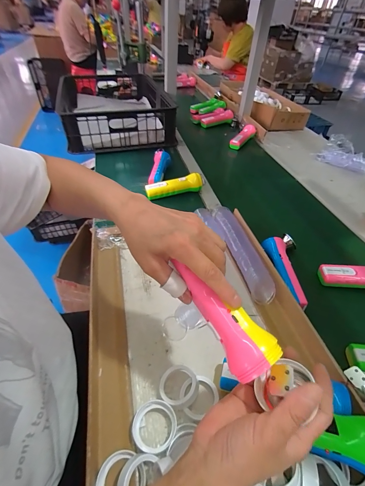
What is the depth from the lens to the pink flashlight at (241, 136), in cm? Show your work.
Edge pixels: (231, 149), (254, 126)
Actual span across the view ~ 13.2 cm
Span in pixels = sqrt((254 - 231)**2 + (149 - 126)**2) = 33 px
Focal length ~ 250 px
Distance from the camera = focal length * actual span / span in pixels = 250 * 13.2 / 33 = 100.0 cm
